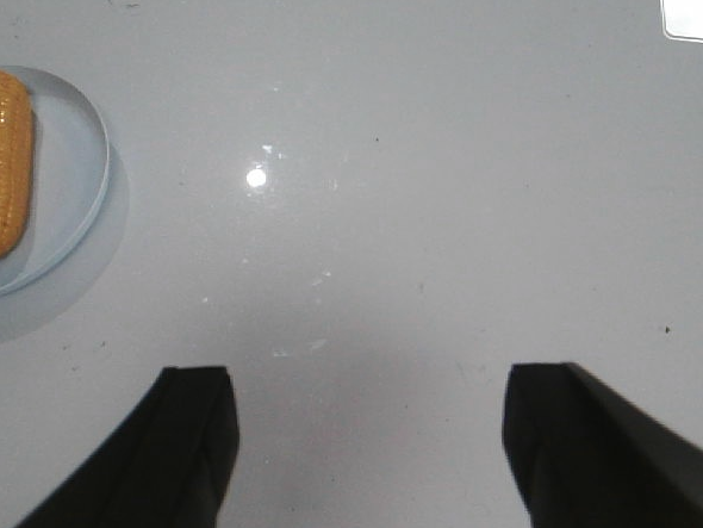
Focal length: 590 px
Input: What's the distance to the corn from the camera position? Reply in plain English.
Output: 37.8 cm, roughly.
